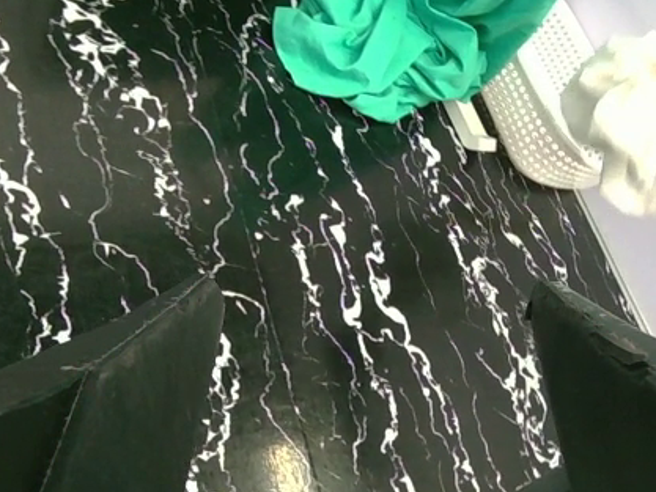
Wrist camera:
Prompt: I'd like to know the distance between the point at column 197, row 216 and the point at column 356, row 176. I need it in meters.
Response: roughly 0.175 meters

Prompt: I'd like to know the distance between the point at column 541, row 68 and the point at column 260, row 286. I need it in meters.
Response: roughly 0.656 meters

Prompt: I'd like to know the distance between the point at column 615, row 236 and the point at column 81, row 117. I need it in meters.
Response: roughly 0.718 meters

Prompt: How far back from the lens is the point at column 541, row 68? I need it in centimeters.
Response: Its depth is about 91.6 centimeters.

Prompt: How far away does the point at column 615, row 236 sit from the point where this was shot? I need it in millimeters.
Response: Somewhere near 853 millimeters.

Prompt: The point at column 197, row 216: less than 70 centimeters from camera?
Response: yep

